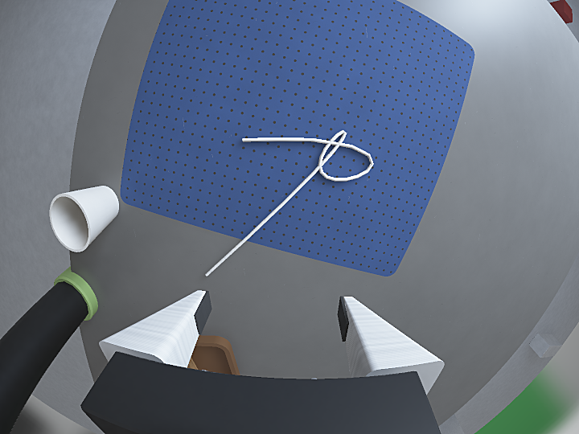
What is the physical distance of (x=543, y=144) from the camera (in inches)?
10.65

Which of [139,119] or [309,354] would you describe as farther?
[309,354]

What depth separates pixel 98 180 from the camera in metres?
0.272

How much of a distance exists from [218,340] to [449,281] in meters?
0.360

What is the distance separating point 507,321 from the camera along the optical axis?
39.4cm

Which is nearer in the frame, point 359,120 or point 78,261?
point 359,120

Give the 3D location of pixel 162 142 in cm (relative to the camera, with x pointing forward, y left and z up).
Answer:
(26.2, 14.2, 8.3)

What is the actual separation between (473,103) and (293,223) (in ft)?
0.913

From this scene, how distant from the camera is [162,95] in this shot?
244 millimetres

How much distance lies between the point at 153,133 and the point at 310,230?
0.698 feet

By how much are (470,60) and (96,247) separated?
563mm

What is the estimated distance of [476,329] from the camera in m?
0.389

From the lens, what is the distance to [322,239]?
0.308 m

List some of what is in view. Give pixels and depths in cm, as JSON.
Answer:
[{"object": "cup", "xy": [74, 220], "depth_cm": 24.5}]

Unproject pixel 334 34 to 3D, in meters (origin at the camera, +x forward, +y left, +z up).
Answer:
(0.230, -0.047, 0.195)

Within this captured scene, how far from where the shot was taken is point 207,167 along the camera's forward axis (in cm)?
27.5

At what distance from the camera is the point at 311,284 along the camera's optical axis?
329 mm

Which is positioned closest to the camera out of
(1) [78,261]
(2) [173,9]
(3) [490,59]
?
(2) [173,9]
